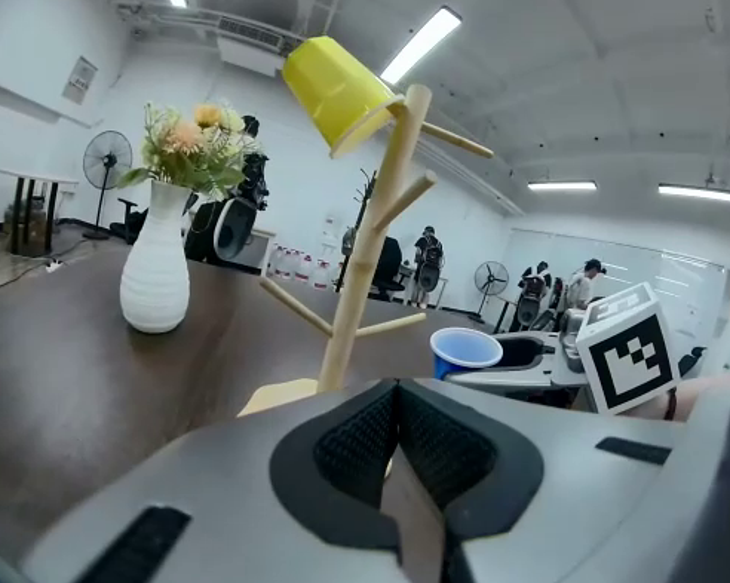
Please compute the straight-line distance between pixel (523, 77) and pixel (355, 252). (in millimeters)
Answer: Taking depth into account, pixel (523, 77) and pixel (355, 252) are 3663 millimeters apart.
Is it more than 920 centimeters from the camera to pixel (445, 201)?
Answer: nope
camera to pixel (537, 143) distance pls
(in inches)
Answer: Pixel (537, 143) is at a depth of 109 inches.
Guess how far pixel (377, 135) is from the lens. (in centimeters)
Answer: Pixel (377, 135) has a depth from the camera of 308 centimeters.
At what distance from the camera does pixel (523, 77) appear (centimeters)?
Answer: From the viewpoint of this photo, pixel (523, 77) is 168 centimeters away.
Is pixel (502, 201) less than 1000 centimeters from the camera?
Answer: yep
